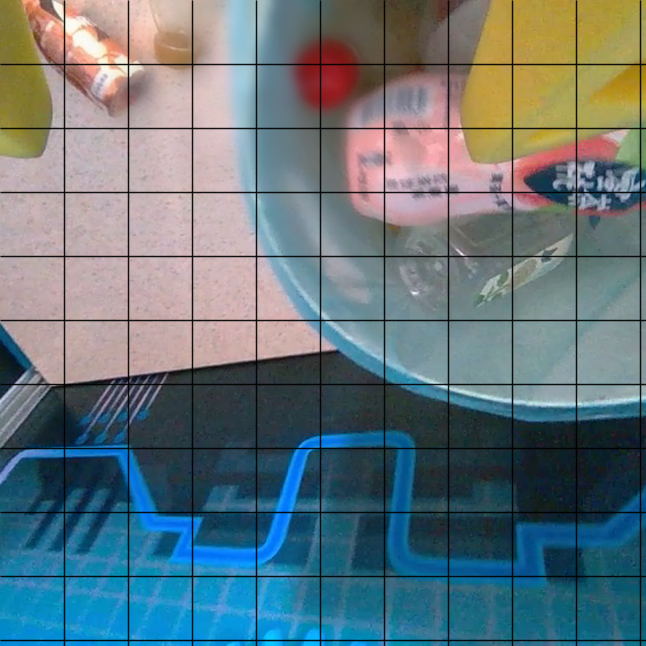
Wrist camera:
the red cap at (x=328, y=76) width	1.3in
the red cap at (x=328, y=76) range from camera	10.0in
